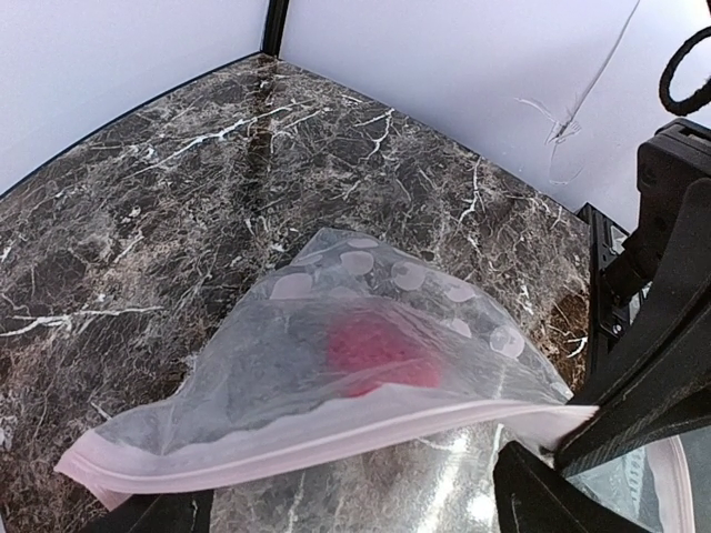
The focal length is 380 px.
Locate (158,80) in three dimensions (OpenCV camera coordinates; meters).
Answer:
(-0.303, -0.303, 0.513)

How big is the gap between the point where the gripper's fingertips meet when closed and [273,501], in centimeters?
19.9

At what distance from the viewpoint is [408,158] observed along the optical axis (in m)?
0.543

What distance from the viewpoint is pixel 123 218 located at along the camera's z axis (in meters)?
0.357

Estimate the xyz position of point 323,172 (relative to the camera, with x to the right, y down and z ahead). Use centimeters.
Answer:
(-2.8, -12.2, 47.6)

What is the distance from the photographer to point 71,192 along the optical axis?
358mm

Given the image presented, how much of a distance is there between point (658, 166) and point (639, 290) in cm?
47.9

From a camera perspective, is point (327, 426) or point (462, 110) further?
point (462, 110)

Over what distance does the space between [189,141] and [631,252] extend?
1.999ft

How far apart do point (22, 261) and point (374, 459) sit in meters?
0.390

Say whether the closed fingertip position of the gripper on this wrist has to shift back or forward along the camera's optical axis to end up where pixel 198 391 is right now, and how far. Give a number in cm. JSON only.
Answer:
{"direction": "forward", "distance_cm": 17.8}

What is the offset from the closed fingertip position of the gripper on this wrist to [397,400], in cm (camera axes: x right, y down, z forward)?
(0.7, -2.9, -2.3)

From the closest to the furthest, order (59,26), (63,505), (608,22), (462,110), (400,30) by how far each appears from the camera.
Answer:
(63,505)
(59,26)
(608,22)
(400,30)
(462,110)

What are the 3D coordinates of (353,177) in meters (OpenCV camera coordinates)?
(0.010, -0.118, 0.484)

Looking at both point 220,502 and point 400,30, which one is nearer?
point 220,502

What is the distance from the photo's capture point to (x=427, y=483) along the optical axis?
27.6cm

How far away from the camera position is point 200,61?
22.62 inches

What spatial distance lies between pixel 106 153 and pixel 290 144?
0.817 ft

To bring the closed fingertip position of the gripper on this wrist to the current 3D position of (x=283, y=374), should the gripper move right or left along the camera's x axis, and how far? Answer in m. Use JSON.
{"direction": "left", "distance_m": 0.050}

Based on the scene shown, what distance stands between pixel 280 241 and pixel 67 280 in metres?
0.224

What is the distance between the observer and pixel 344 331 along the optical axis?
12.52 inches

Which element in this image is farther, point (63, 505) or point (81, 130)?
point (81, 130)

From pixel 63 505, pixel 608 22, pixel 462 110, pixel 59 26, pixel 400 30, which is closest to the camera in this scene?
pixel 63 505

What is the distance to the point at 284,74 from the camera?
24.49 inches

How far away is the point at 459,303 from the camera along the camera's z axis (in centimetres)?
38.2

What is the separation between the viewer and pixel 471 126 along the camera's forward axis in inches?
25.58

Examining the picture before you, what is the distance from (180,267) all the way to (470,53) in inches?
22.40
